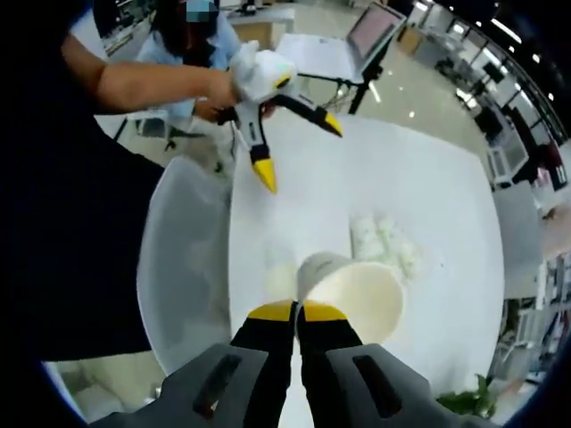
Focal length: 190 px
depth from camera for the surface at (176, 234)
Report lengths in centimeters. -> 30.7 cm
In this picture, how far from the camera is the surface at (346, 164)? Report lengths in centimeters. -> 48.8 cm
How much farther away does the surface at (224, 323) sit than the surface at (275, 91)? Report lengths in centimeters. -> 21.0 cm
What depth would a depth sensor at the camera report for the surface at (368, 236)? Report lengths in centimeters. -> 37.7 cm
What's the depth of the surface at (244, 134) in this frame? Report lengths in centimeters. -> 22.7 cm
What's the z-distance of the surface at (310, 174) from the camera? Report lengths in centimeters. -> 46.6 cm
